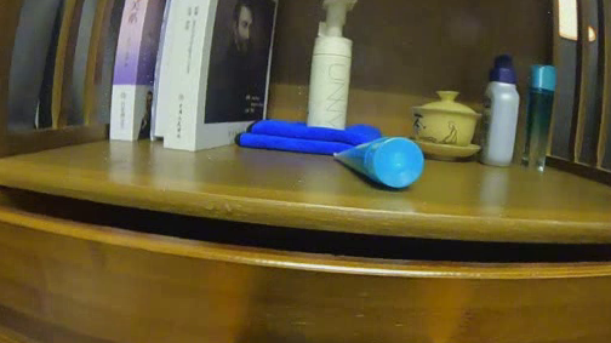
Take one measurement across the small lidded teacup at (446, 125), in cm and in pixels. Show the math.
Actual size ≈ 7.1 cm
Opposite edges: (412, 125), (478, 125)
Size in the image = 478 - 412 = 66 px
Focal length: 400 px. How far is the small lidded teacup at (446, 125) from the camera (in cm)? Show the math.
Distance from the camera = focal length × actual size / size in the image = 400 × 7.1 / 66 = 43.0 cm
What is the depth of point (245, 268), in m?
0.132
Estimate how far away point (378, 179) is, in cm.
23.4
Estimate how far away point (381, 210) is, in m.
0.189
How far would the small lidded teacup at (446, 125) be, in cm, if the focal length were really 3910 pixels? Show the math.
Distance from the camera = focal length × actual size / size in the image = 3910 × 7.1 / 66 = 420.6 cm
